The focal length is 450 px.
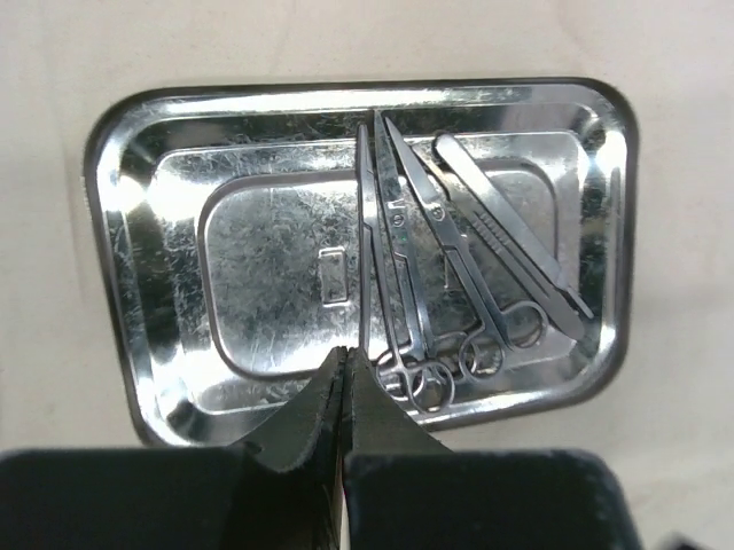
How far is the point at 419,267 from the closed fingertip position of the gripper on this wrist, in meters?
0.076

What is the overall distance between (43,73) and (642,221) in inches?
11.04

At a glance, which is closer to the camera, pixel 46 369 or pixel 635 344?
pixel 46 369

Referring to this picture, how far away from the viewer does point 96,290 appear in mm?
185

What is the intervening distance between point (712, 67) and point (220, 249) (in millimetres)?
260

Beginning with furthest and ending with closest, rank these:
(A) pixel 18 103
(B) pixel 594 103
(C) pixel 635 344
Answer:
(C) pixel 635 344
(B) pixel 594 103
(A) pixel 18 103

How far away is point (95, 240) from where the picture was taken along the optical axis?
18.2cm

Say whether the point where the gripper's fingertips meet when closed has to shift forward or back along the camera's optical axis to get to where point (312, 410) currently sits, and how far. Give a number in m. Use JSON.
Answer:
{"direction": "back", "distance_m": 0.057}

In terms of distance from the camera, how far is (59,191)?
176mm

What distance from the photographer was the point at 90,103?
0.173m

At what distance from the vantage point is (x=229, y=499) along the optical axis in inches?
1.26

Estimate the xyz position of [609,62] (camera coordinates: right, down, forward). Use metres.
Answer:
(0.114, -0.105, 0.214)

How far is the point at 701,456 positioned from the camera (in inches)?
10.83

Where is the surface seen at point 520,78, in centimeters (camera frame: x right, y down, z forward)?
(6.8, -9.3, 20.6)

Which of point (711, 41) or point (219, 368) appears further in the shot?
point (711, 41)

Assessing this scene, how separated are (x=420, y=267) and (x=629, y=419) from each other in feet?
0.527

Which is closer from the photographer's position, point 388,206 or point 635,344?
point 388,206

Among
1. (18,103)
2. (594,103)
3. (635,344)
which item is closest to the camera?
(18,103)

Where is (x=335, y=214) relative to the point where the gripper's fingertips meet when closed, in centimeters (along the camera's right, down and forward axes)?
(-0.9, -5.3, 5.2)

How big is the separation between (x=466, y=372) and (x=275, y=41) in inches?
6.90

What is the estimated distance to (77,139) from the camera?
0.572 ft

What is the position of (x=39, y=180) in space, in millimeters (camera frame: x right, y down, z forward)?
(-132, -39, 174)

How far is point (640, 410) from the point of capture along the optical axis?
0.847 ft

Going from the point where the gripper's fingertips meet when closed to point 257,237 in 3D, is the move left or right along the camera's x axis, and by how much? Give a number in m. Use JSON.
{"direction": "left", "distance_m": 0.043}

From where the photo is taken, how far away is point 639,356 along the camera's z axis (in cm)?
25.1

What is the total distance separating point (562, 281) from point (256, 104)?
0.169 m
